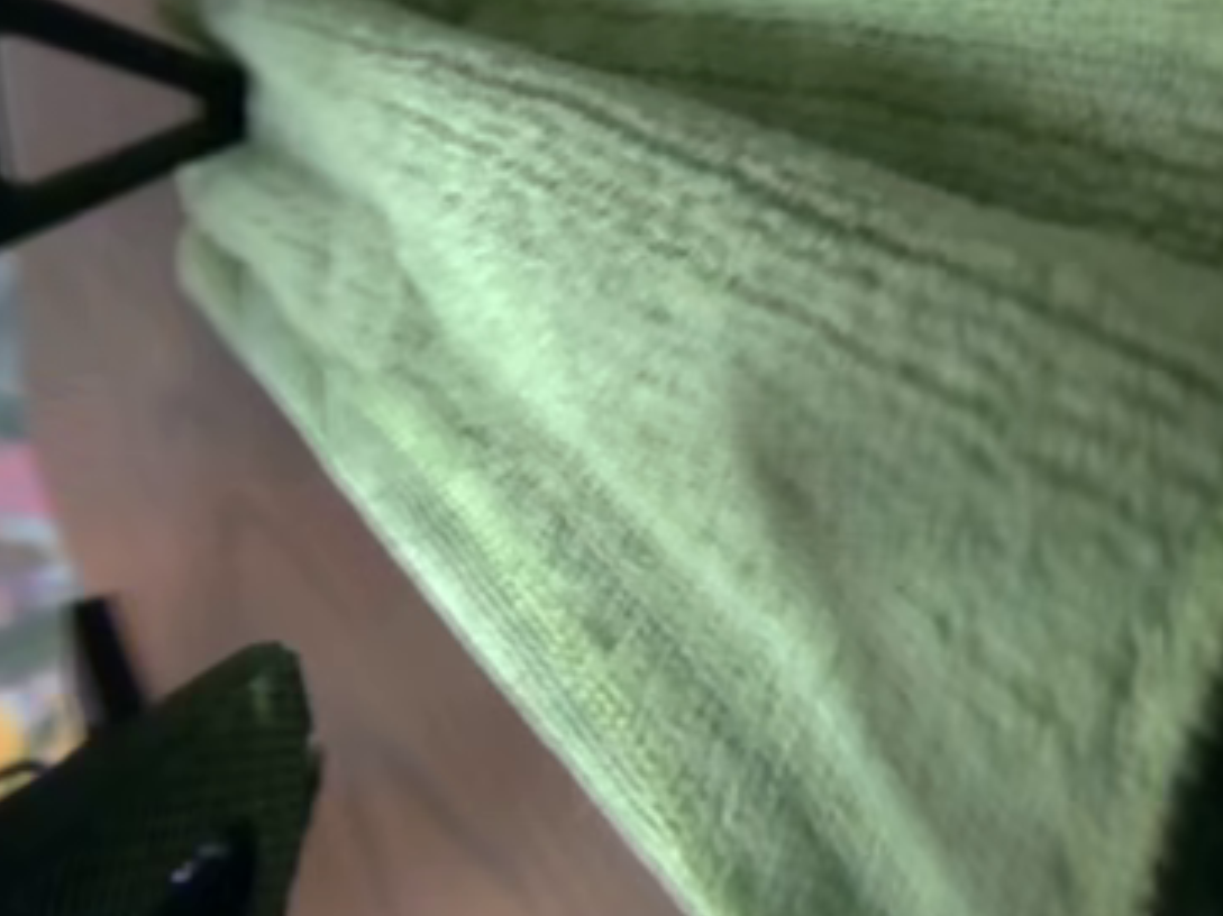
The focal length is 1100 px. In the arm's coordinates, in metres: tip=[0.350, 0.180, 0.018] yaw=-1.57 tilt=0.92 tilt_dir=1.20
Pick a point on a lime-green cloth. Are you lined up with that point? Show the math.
Lime-green cloth: pixel (756, 244)
Spot straight below the gripper: (819, 686)
Gap right in the image ≈ -0.013 m
Gap up in the image ≈ 0.040 m
Image right, in the arm's axes = (cos(yaw), sin(yaw)) = (cos(-1.57), sin(-1.57)) = (0.001, -1.000)
Image up, in the arm's axes = (-sin(yaw), cos(yaw)) = (1.000, 0.001)
Move = gap right × image right + gap up × image up = -0.013 × (0.001, -1.000) + 0.040 × (1.000, 0.001) = (0.040, 0.013) m
Goal = tip + move = (0.350, 0.180) + (0.040, 0.013) = (0.390, 0.193) m
Length of the move = √(0.040² + 0.013²) = 0.042 m
Lined up (within 0.02 m)? 0.042 ≥ 0.02, so no
